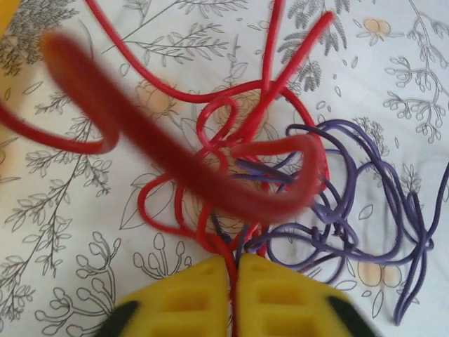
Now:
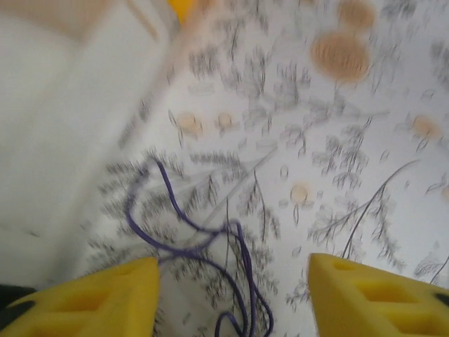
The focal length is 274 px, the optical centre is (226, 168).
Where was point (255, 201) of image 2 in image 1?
out of view
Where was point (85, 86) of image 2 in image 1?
out of view
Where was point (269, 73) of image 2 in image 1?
[121, 275]
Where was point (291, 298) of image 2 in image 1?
out of view
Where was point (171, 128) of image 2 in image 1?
out of view
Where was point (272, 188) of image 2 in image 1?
out of view
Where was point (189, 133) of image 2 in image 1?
out of view
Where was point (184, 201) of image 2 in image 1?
out of view
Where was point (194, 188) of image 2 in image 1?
out of view
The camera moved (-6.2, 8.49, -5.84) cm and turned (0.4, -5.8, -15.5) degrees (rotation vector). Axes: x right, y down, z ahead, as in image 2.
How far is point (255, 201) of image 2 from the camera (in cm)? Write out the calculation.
In image 1: out of view, so can't triangulate
Depth by eye ≈ 13.6 cm
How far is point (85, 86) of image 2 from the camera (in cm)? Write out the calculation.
In image 1: out of view, so can't triangulate
Depth by eye ≈ 9.7 cm
